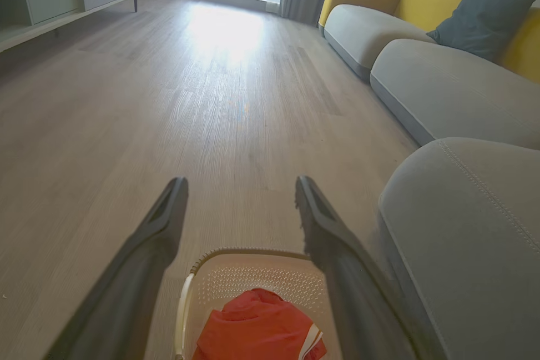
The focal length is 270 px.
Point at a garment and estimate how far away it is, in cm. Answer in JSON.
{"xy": [260, 328], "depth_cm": 44.1}
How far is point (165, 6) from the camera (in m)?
2.545
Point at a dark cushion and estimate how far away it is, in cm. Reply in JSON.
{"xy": [480, 28], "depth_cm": 137.6}
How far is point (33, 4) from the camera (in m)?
1.067
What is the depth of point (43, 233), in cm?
60.3
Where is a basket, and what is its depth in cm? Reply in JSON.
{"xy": [233, 270], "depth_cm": 50.3}
